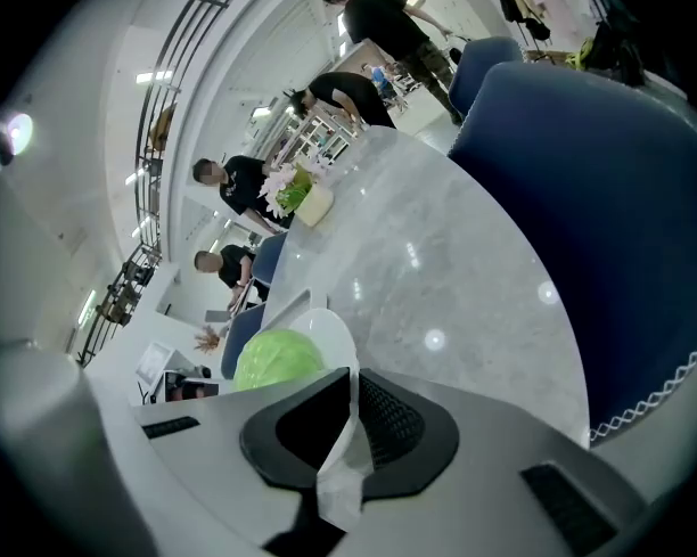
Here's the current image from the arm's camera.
The actual distance between the surface at (265, 148) and the surface at (402, 332) is close to 3451 millimeters.
From the lens, the surface at (265, 148) is about 2367 millimeters away.
The surface at (270, 295) lies at roughly 639 millimeters from the camera.
The image puts the surface at (424, 255) at a depth of 181 millimeters.
From the lens, the surface at (424, 328) is about 147 millimeters away.
When the surface at (236, 231) and the surface at (402, 332) are compared by camera distance, the farther is the surface at (236, 231).
Measured point to point, the surface at (236, 231) and the surface at (424, 255) are 5660 millimeters apart.
